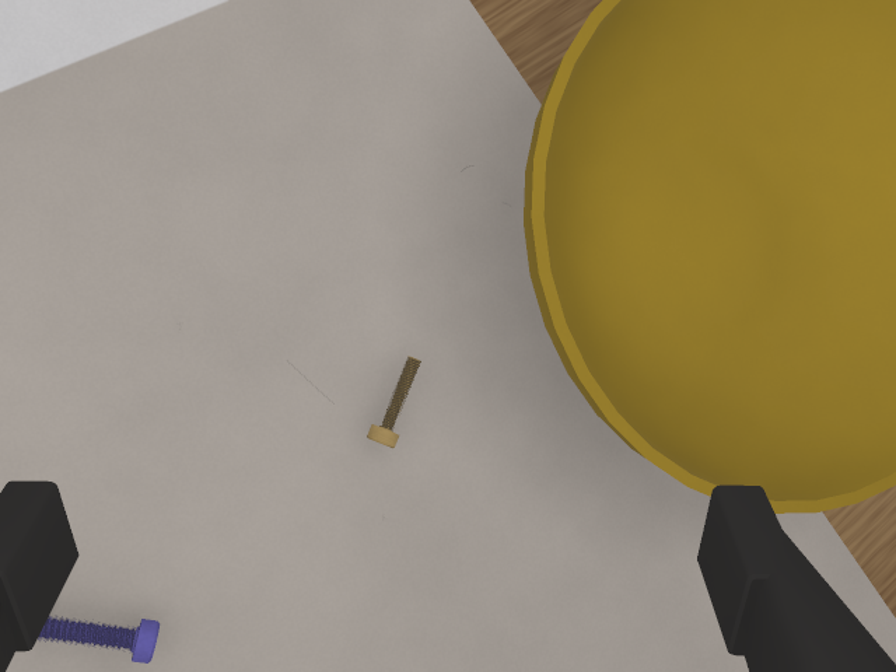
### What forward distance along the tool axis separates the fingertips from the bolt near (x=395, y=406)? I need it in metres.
The bolt near (x=395, y=406): 0.065 metres.

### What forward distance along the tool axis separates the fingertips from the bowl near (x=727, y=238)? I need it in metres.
The bowl near (x=727, y=238): 0.118 metres.

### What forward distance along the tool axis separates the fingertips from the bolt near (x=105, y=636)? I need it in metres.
The bolt near (x=105, y=636): 0.019 metres.

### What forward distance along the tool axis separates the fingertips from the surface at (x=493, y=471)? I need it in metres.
The surface at (x=493, y=471): 0.067 metres.

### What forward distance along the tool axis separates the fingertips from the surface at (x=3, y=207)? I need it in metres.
The surface at (x=3, y=207): 0.071 metres.

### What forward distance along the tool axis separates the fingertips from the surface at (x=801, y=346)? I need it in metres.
The surface at (x=801, y=346): 0.104 metres.

